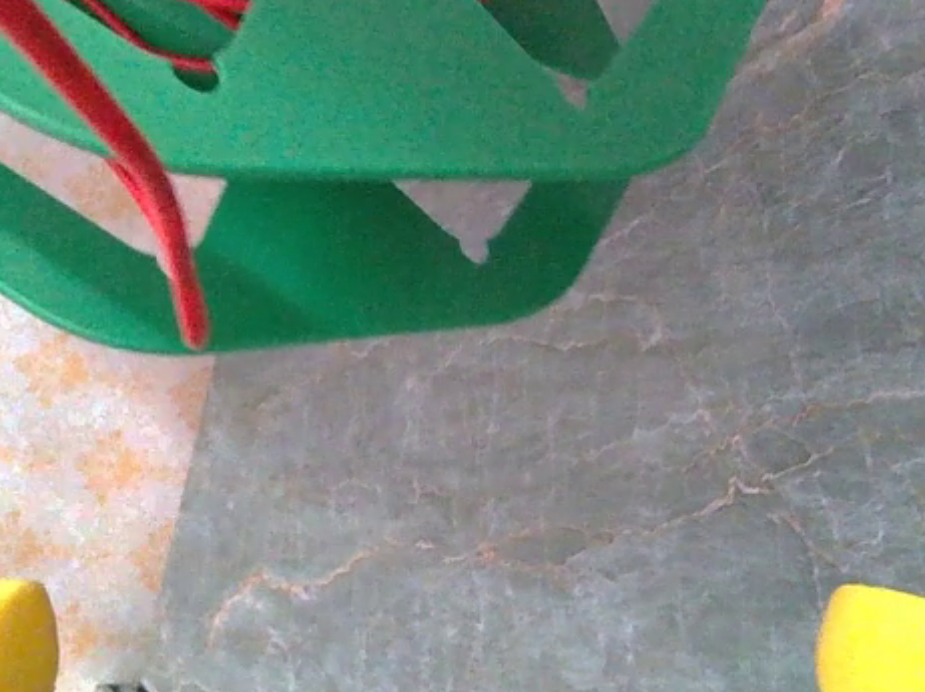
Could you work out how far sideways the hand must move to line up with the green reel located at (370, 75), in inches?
left 0.5 inches
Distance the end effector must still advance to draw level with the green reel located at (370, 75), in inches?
3.2 inches
